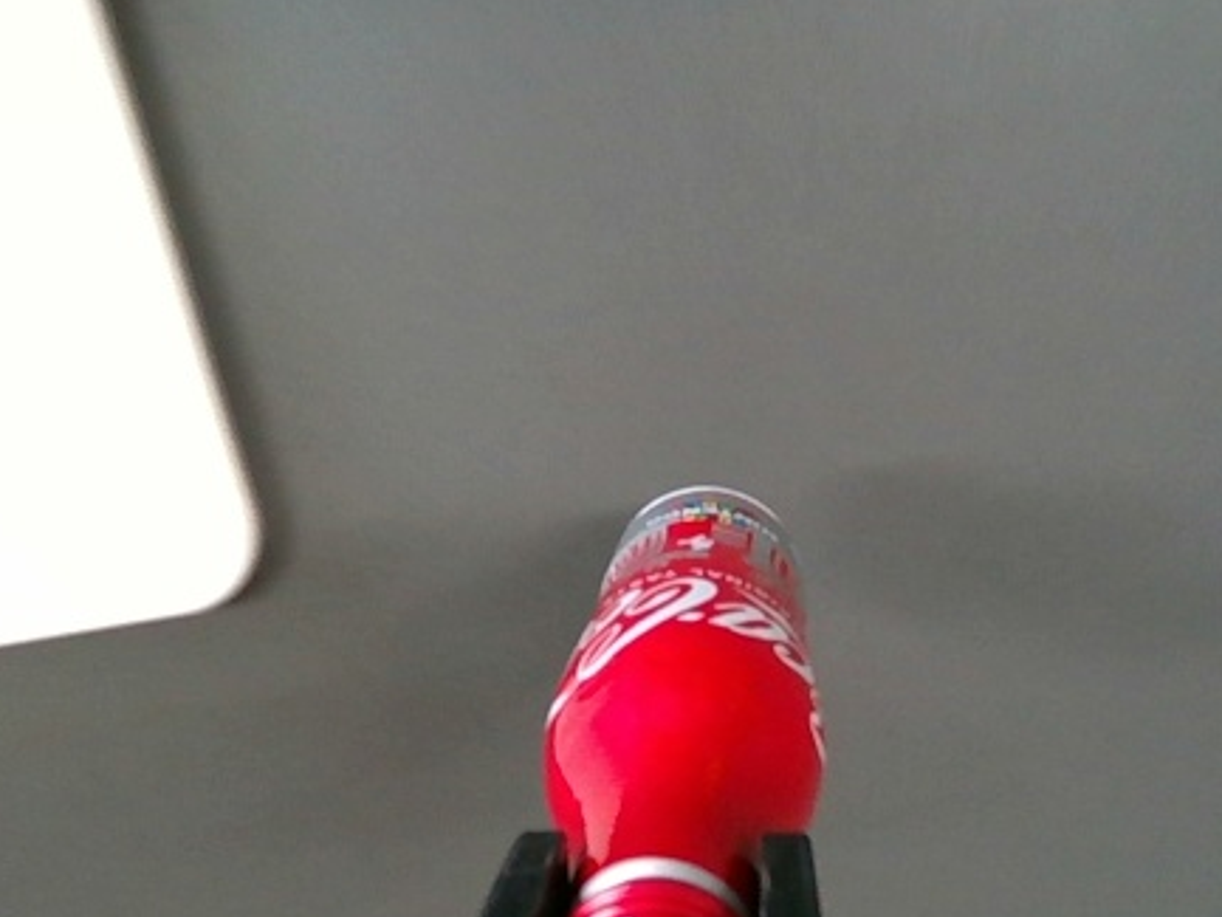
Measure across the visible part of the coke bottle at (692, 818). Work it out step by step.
Real size ~ 3.8 cm
Edges: (553, 817), (807, 819)
Size in the image = sqrt((807 - 553)**2 + (819 - 817)**2) = 254 px
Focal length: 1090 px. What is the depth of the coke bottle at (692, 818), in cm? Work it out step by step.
Depth = focal length * real size / size in the image = 1090 * 3.8 / 254 = 16.3 cm
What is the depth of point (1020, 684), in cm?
40.5
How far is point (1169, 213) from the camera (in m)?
0.362
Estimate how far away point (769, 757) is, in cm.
16.6
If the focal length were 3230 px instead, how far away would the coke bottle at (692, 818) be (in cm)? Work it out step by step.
Depth = focal length * real size / size in the image = 3230 * 3.8 / 254 = 48.3 cm
